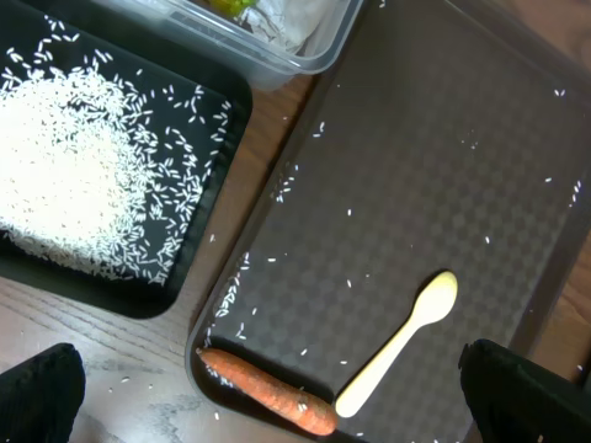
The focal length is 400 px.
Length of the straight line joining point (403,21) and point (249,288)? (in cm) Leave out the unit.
26.4

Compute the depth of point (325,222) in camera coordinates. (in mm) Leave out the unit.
341

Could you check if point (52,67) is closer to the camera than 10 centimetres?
no

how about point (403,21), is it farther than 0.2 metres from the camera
yes

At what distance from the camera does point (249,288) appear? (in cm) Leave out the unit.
32.7

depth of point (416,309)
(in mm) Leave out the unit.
368

